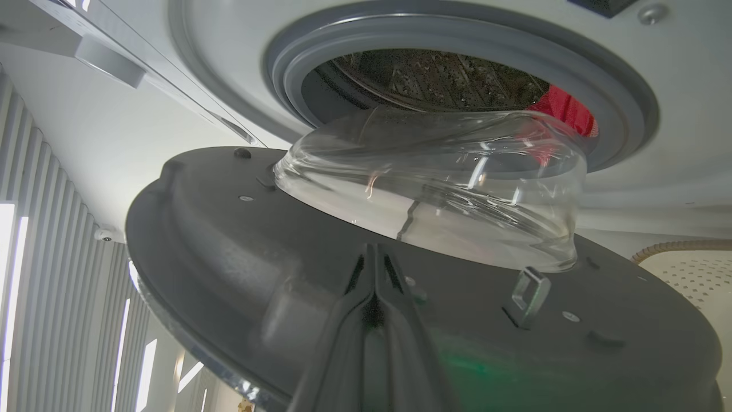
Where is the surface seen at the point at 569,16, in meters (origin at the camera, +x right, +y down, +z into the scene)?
(0.072, -0.066, 0.094)

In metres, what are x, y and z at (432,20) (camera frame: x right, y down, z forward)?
(0.029, -0.078, 0.117)

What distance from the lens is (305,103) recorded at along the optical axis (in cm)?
24.5

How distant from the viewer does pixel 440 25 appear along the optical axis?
118 millimetres

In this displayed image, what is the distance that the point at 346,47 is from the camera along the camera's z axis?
152 millimetres

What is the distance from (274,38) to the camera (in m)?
0.16

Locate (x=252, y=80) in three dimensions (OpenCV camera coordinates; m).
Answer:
(-0.095, -0.105, 0.235)

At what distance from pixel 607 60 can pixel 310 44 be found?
0.14 m

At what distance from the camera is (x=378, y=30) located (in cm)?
13.2

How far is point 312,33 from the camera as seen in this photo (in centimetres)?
14.7

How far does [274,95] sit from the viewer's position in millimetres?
256

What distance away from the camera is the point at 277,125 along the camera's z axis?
1.131ft

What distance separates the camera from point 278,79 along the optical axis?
0.712ft
